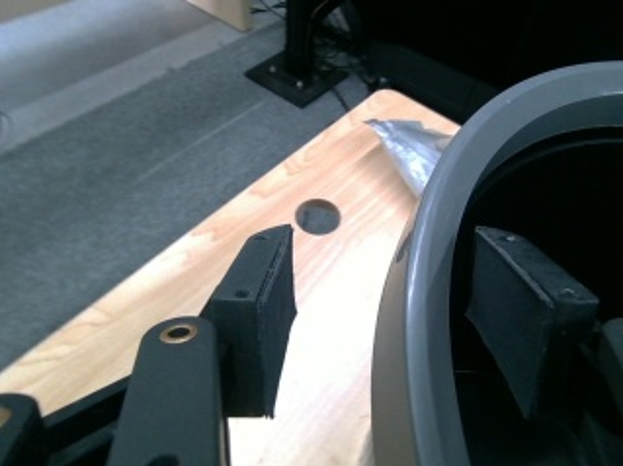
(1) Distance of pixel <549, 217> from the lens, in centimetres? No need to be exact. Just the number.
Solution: 18
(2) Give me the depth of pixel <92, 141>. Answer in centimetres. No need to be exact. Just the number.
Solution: 146
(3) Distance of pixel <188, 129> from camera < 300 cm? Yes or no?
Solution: Yes
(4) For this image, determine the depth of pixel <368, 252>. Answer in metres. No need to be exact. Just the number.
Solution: 0.44
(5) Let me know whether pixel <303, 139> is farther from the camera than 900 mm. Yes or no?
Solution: Yes
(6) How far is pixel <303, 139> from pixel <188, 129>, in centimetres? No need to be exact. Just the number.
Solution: 40
